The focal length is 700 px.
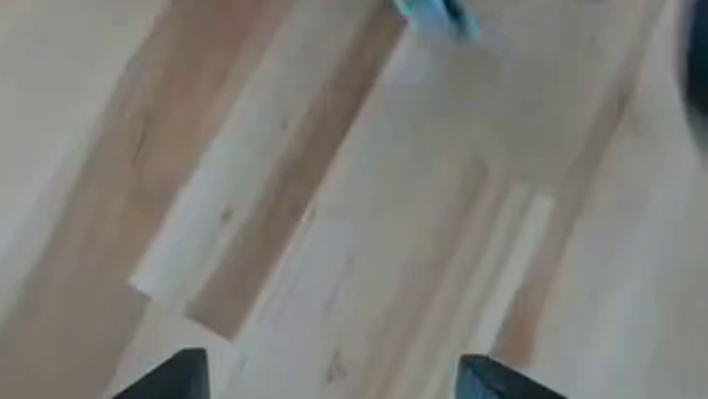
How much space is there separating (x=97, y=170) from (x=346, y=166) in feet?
0.31

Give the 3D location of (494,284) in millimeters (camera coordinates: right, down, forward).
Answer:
(54, 34, 276)

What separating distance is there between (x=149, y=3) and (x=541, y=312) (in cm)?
19.5

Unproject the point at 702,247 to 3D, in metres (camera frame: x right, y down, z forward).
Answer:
(0.144, 0.021, 0.304)

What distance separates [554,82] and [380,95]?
0.08 meters

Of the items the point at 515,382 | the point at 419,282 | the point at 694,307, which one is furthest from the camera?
the point at 694,307

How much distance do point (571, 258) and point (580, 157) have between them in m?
0.04

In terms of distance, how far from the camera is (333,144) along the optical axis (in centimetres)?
27.5

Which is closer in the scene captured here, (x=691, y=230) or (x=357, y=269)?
(x=357, y=269)

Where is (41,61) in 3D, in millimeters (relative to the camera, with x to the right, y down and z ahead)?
(-117, -52, 255)

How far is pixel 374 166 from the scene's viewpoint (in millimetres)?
277

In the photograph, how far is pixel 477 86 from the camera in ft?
0.98

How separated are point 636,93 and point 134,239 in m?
0.22

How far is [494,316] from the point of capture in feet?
0.89

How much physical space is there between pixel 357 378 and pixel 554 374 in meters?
0.08

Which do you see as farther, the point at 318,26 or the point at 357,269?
the point at 318,26

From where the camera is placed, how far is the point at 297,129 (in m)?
0.27

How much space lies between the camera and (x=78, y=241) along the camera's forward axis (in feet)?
0.79

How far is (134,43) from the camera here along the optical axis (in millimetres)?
266

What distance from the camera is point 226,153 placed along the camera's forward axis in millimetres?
263

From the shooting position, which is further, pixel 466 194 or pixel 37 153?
pixel 466 194

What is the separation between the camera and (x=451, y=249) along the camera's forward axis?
0.28 meters

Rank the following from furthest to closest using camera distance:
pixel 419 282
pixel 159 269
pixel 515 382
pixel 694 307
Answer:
pixel 694 307, pixel 419 282, pixel 159 269, pixel 515 382
